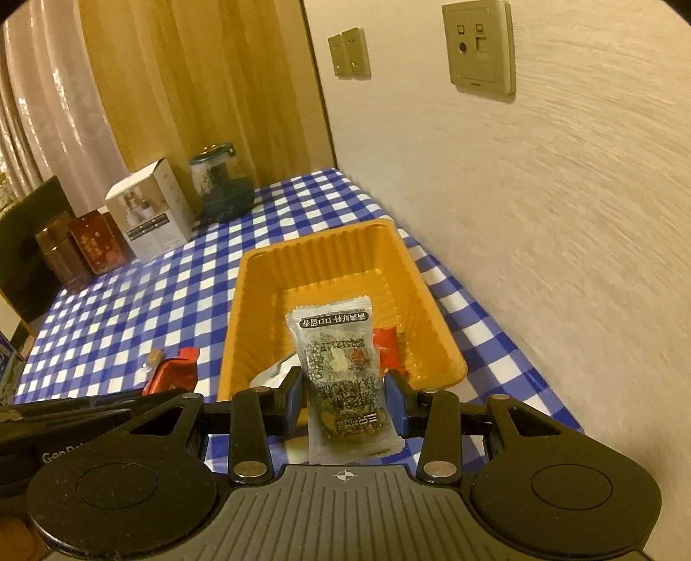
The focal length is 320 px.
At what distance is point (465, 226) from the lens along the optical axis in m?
0.350

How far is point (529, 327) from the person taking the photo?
292 millimetres

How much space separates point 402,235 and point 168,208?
18.70 inches

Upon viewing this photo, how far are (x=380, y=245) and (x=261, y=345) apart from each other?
0.674 feet

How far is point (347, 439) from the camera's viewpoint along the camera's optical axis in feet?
0.428

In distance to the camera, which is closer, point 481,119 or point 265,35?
point 481,119

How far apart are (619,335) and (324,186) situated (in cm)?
65.3

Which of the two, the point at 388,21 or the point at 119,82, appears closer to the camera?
the point at 388,21

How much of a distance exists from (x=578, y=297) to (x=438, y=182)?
22.7cm

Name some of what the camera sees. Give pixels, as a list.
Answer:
- clear packet (341, 367)

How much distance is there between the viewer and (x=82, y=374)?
413mm

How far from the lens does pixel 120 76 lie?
472mm

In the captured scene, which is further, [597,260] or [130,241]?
[130,241]

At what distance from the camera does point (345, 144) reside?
0.677 metres

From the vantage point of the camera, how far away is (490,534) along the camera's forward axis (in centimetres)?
3.9

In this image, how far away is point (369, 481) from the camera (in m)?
0.054

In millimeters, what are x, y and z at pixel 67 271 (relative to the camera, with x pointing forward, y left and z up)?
(588, 680, 64)

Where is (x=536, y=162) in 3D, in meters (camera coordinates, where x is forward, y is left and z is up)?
(0.208, -0.155, 0.107)
